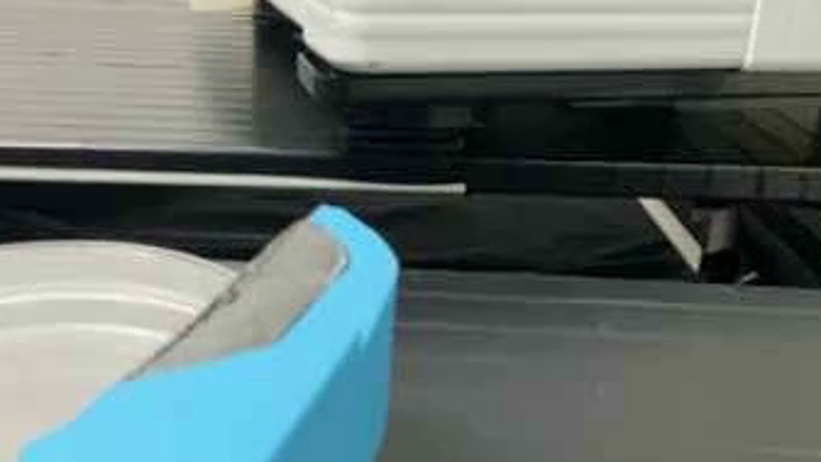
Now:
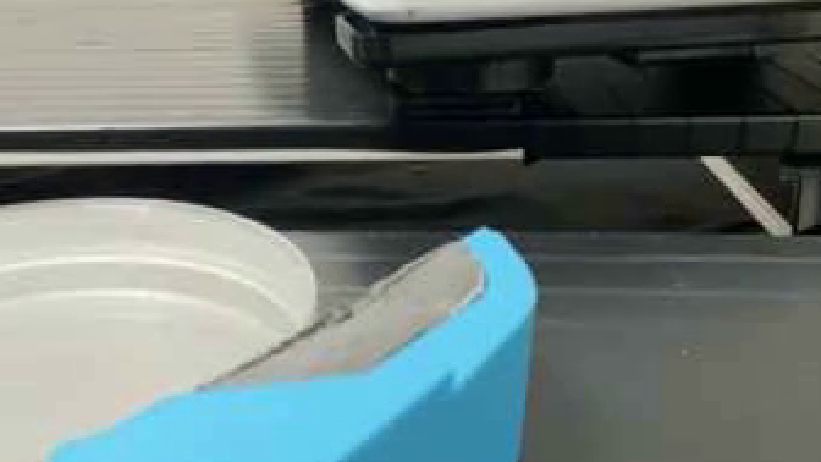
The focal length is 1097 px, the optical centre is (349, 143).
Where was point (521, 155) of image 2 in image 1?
[463, 189]
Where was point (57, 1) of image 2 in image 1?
[13, 6]
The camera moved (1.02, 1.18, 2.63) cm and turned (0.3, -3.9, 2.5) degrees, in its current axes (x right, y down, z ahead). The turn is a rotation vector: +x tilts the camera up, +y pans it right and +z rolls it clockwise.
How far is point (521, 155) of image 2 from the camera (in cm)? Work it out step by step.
Same point in image 1: (463, 189)
Lens distortion: small
Corrected for the turn = (463, 189) rotated by (-0.3, 3.9, -2.5) degrees = (541, 189)
Parallax in y = 189 - 155 = 34 px
Pixels from centre = 189 - 143 = 46 px
Depth = (focal length * move down - pixels from centre * move ahead) / parallax = (1097 * 1.18 - 46 * 2.63) / 34 = (1294.46 - 120.98) / 34 = 1173.48 / 34 = 34.5 cm
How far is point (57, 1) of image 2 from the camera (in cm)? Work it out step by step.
Same point in image 1: (13, 6)
Lens distortion: small
Corrected for the turn = (13, 6) rotated by (-0.3, 3.9, -2.5) degrees = (88, 27)
Parallax in x = 88 - 57 = 31 px
Pixels from centre = 88 - 349 = -261 px
Depth = (focal length * move right - pixels from centre * move ahead) / parallax = (1097 * 1.02 - (-261) * 2.63) / 31 = (1118.94 - (-686.43)) / 31 = 1805.37 / 31 = 58.2 cm
